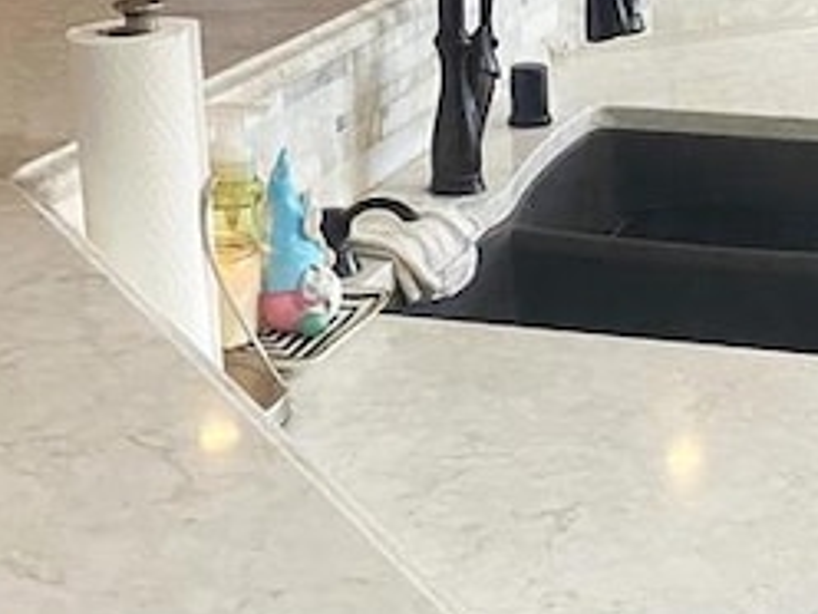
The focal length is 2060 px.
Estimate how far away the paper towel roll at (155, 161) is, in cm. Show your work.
Opposite edges: (154, 6), (178, 337)
Physical span ≈ 22.3 cm
Apparent span = √((178 − 154)² + (337 − 6)²) = 332 px
Distance = focal length × physical span / apparent span = 2060 × 22.3 / 332 = 138.4 cm
